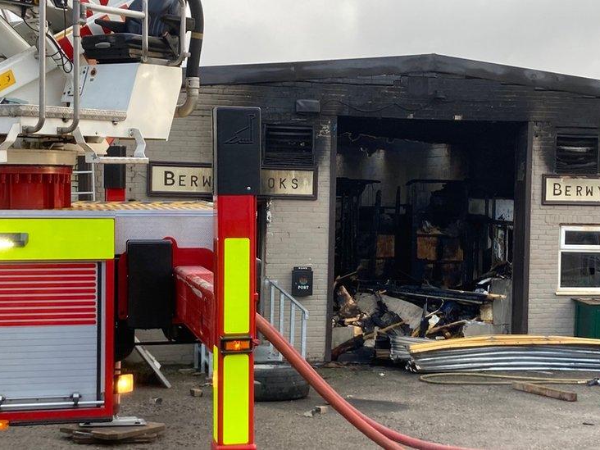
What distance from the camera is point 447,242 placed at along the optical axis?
18.7 meters

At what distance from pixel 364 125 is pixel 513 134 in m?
2.45

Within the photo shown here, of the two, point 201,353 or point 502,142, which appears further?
point 502,142

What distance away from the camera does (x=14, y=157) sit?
676cm

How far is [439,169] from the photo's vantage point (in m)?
20.4

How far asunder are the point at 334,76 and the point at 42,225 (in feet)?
26.4

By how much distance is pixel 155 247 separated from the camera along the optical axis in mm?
6317

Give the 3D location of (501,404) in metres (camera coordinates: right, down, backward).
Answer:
(2.32, 2.07, -10.97)

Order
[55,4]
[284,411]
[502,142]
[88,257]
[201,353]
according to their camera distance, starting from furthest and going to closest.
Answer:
[502,142]
[201,353]
[284,411]
[55,4]
[88,257]

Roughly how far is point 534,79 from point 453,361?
14.3 feet

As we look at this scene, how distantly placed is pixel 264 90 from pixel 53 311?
778 cm

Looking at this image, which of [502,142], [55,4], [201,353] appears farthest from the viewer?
[502,142]

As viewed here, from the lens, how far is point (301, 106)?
1345cm

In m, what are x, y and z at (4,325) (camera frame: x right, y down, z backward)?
(-1.85, 0.63, -6.06)

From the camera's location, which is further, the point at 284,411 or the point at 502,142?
the point at 502,142

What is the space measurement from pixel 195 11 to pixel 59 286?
2323 mm

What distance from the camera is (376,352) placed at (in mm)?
13629

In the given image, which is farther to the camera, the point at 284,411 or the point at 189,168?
the point at 189,168

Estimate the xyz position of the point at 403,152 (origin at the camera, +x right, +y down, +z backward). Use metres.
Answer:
(2.28, -1.59, -21.02)

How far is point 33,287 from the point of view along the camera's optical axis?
6110mm

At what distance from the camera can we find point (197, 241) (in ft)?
21.4

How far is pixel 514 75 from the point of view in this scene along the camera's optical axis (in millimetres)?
13949

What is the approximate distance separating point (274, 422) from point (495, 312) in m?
6.55
